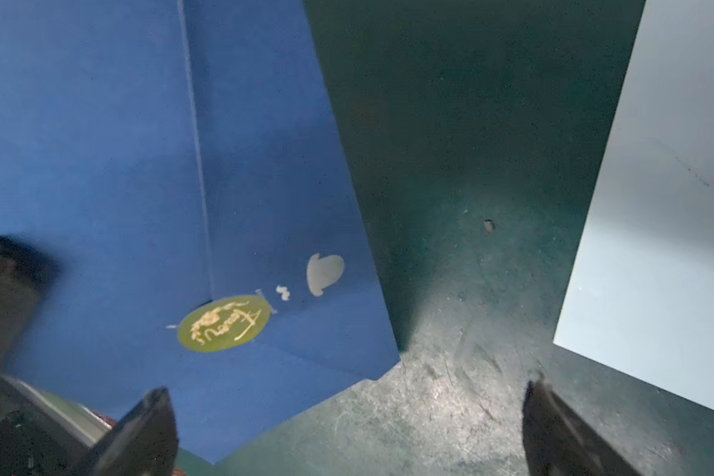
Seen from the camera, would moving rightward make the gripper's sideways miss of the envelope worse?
yes
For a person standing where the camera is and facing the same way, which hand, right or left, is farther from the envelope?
right
